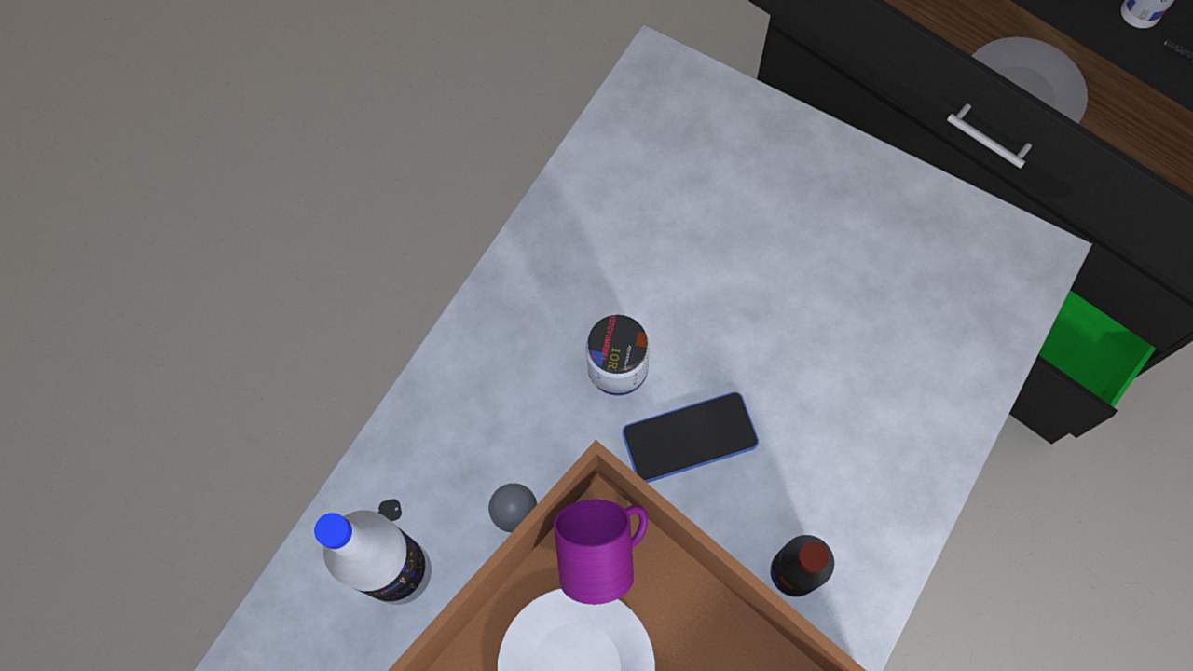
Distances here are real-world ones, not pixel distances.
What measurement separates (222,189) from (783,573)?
1.628 metres

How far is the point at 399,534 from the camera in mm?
1051

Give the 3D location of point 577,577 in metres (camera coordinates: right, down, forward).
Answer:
(-0.021, 0.261, 1.123)

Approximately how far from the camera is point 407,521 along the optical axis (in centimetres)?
123.0

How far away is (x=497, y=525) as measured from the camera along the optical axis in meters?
1.190

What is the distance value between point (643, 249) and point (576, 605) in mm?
455

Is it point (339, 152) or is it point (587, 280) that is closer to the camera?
point (587, 280)

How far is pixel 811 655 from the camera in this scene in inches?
44.99

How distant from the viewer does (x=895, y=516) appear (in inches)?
48.00

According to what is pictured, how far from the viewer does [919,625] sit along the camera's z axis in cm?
192.1

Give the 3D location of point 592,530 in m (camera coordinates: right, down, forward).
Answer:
(-0.005, 0.223, 1.189)

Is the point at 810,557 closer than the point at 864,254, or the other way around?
the point at 810,557

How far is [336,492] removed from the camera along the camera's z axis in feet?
4.081

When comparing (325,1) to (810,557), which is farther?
(325,1)

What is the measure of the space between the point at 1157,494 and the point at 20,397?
2247mm

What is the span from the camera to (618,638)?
117.0 cm

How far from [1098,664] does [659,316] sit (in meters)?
1.189
